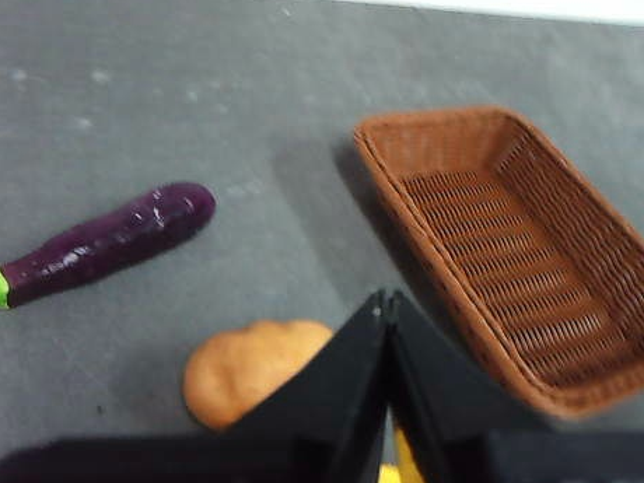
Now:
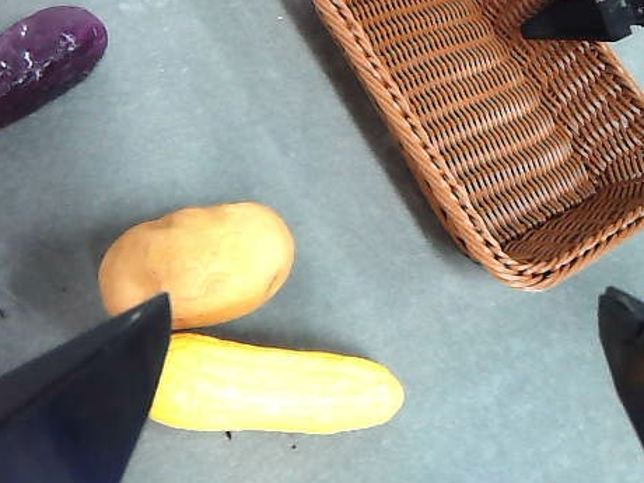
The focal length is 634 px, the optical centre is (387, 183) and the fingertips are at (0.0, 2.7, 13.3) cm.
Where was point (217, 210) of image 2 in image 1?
[286, 323]
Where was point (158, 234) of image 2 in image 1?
[237, 337]
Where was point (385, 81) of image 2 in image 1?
[439, 249]
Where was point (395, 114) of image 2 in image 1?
[446, 274]
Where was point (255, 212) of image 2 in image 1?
[316, 326]
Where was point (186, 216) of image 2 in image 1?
[261, 325]
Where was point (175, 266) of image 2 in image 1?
[248, 363]
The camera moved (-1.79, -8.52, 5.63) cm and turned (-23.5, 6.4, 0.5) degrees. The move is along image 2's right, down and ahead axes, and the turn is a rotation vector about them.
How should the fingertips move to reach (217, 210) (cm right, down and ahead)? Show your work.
Match in image 1: (286, 323)
Lens distortion: small
Corrected for the turn = (286, 323) rotated by (23.5, -6.4, -0.5) degrees = (212, 60)
Disparity in y = 60 - 210 = -150 px
Pixels from centre = 60 - 183 = -123 px
Depth = (focal length * move down - pixels from centre * move ahead) / disparity = (634 * (-8.52) - (-123) * 5.63) / (-150) = (-5401.68 - (-692.49)) / (-150) = -4709.19 / (-150) = 31.4 cm
Right of the camera = (x - centre x) * depth / focal length = (217 - 387) * 31.4 / 634 = -8.4 cm
Down from the camera = (y - centre y) * depth / focal length = (210 - 183) * 31.4 / 634 = 1.3 cm
Offset = (right, down, depth) - fingertips = (-8.4, 1.3, 31.4) - (0.0, 2.7, 13.3) = (-8.4, -1.4, 18.1) cm
Between the fingers? no
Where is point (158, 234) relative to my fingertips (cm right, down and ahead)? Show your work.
Match in image 1: (237, 337)
Lens distortion: small
Corrected for the turn = (237, 337) rotated by (23.5, -6.4, -0.5) degrees = (162, 75)
Disparity in y = 75 - 234 = -159 px
Pixels from centre = 75 - 183 = -108 px
Depth = (focal length * move down - pixels from centre * move ahead) / disparity = (634 * (-8.52) - (-108) * 5.63) / (-159) = (-5401.68 - (-608.04)) / (-159) = -4793.64 / (-159) = 30.1 cm
Right of the camera = (x - centre x) * depth / focal length = (158 - 387) * 30.1 / 634 = -10.9 cm
Down from the camera = (y - centre y) * depth / focal length = (234 - 183) * 30.1 / 634 = 2.4 cm
Offset = (right, down, depth) - fingertips = (-10.9, 2.4, 30.1) - (0.0, 2.7, 13.3) = (-10.9, -0.3, 16.8) cm
Between the fingers? no
